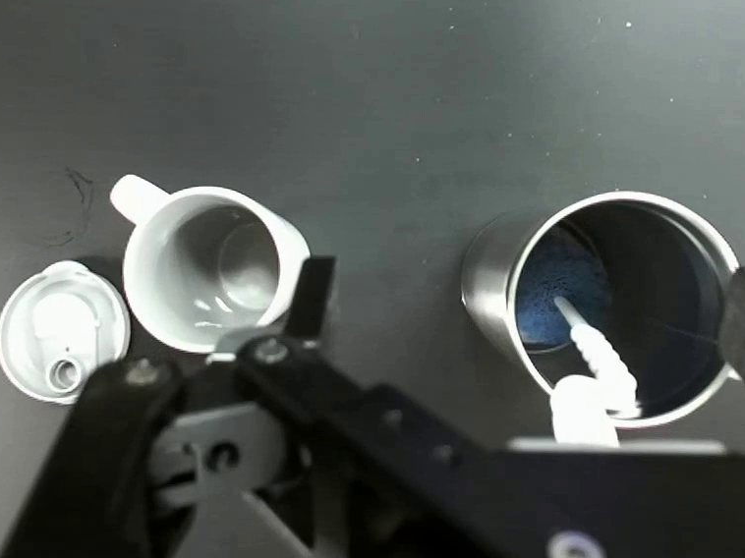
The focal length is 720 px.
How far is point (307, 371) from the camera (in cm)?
11.2
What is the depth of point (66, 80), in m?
0.511
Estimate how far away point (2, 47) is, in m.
0.515
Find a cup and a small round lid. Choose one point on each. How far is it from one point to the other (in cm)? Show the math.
Cup: at (218, 251), depth ~ 48.7 cm
Small round lid: at (65, 313), depth ~ 48.9 cm
Offset in the image plane ~ 11.2 cm
Depth offset = 48.9 - 48.7 = 0.2 cm
Straight-line distance = sqrt(offset in the image plane**2 + depth offset**2) = sqrt(11.2**2 + 0.2**2) = 11.2 cm
